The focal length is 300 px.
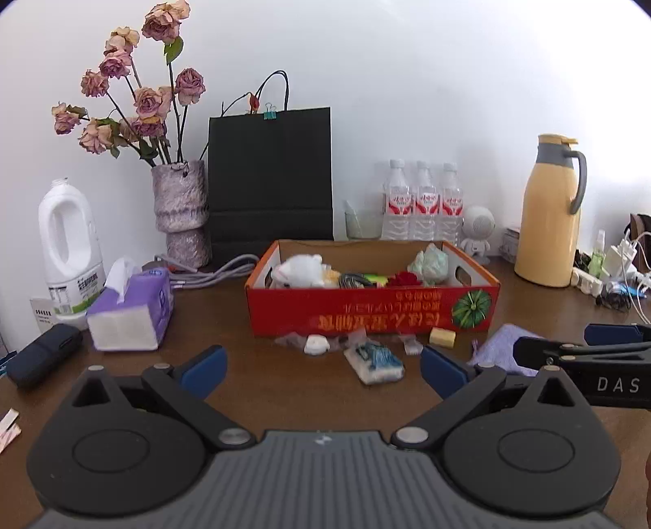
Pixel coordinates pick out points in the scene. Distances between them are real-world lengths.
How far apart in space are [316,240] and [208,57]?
523 millimetres

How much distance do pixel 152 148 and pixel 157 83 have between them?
22.2 centimetres

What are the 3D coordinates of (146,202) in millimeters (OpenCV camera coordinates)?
(-458, -180, 674)

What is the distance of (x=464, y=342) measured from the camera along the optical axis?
13.75 inches

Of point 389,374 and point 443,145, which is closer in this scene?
point 389,374

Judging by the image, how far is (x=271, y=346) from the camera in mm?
359

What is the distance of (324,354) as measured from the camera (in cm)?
34.3

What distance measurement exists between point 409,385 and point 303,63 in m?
0.662

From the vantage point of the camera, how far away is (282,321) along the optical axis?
0.367 metres

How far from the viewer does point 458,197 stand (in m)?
0.619

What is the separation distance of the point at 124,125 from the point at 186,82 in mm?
196

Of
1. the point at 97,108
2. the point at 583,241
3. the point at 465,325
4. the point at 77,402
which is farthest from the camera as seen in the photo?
the point at 583,241

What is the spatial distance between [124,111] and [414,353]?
2.800 feet

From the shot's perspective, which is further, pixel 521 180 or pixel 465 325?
pixel 521 180

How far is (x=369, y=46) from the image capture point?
549 mm

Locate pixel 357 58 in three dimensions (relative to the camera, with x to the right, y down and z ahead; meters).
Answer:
(0.074, -0.482, 0.562)

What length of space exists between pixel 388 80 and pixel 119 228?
0.783 m

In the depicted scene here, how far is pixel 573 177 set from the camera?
1.400 feet

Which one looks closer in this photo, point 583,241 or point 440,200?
point 440,200

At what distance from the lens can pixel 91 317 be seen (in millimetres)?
297

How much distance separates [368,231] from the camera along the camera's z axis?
639 mm

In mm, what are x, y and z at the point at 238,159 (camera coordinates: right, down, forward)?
(-168, -220, 549)

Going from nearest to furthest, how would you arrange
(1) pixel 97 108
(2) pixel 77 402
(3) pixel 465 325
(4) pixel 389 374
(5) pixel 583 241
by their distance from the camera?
1. (2) pixel 77 402
2. (4) pixel 389 374
3. (3) pixel 465 325
4. (1) pixel 97 108
5. (5) pixel 583 241
